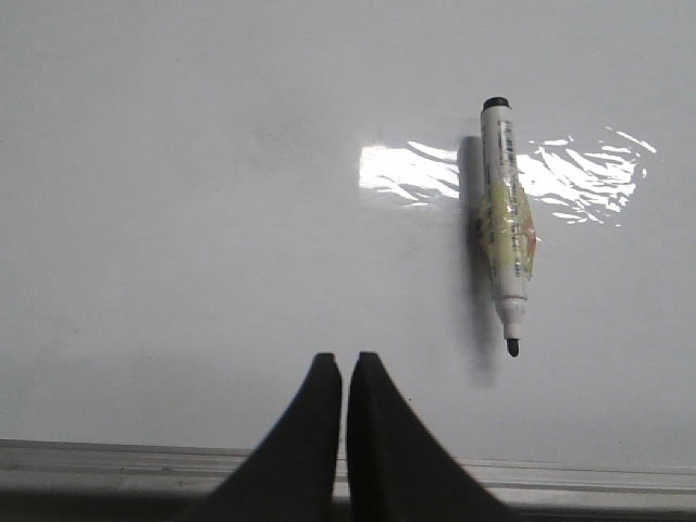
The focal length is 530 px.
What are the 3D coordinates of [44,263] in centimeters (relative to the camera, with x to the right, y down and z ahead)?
(-14.3, 1.1, 25.3)

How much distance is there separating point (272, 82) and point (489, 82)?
0.408 feet

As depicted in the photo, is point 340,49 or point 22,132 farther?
point 340,49

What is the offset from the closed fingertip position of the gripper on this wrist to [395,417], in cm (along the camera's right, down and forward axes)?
(0.8, -0.5, -3.0)

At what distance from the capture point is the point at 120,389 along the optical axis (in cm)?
23.9

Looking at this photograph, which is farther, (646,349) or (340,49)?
(340,49)

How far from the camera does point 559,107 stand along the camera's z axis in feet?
1.014

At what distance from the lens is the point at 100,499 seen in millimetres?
217

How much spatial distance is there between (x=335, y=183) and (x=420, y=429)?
208 mm

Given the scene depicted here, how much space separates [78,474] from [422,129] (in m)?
0.229

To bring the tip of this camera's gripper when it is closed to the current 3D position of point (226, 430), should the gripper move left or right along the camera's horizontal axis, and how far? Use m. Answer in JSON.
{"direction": "left", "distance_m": 0.053}

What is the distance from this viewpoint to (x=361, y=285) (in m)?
0.265

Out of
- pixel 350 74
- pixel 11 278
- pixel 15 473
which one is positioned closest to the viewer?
pixel 15 473

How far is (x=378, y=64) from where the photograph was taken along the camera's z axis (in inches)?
12.10

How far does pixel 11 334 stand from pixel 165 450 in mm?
88

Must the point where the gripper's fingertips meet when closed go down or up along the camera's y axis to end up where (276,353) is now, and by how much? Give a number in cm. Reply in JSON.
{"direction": "down", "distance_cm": 2.0}

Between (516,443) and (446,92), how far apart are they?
187 mm

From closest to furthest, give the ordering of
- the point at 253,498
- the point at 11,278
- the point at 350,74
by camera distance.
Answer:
the point at 253,498 → the point at 11,278 → the point at 350,74

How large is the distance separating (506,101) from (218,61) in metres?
0.158

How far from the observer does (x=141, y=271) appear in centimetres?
25.7

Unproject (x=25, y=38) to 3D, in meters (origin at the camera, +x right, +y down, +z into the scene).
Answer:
(-0.173, -0.107, 0.290)

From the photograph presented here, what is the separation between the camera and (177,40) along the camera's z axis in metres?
0.299

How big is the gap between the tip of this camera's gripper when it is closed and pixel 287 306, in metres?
0.145

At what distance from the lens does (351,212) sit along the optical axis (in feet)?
0.911

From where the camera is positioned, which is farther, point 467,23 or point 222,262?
point 467,23

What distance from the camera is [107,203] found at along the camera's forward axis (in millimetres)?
266

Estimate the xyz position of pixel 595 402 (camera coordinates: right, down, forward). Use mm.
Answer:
(118, 78, 258)
